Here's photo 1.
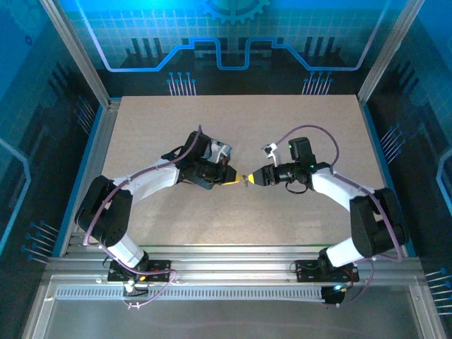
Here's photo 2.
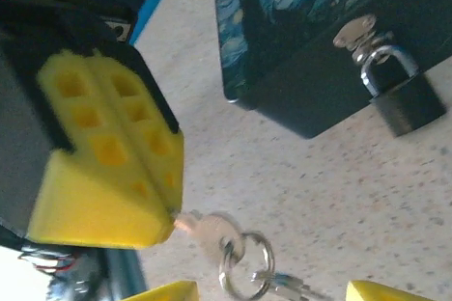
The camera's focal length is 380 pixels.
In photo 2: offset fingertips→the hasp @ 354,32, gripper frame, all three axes 4.3 centimetres to the right, 4.5 centimetres up and 13.2 centimetres forward from the fingertips.
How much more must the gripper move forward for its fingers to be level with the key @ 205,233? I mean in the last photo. 2.1 centimetres more.
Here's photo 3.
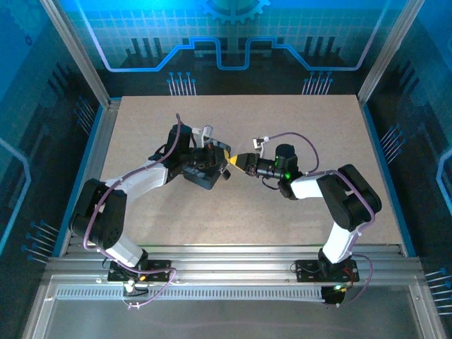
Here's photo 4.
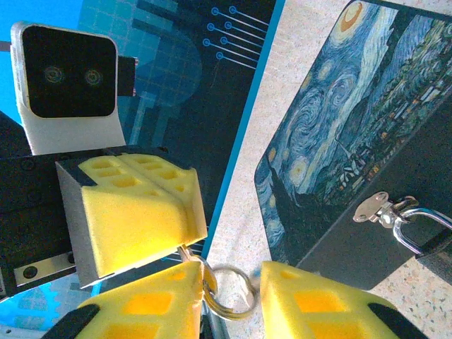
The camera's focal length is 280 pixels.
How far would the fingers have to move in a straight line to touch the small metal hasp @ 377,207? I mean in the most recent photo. Looks like 9.6 centimetres.
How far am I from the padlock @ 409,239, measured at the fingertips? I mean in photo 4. I estimate 11.6 centimetres.
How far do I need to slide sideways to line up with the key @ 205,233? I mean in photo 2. Best guess: 1.9 centimetres to the left.
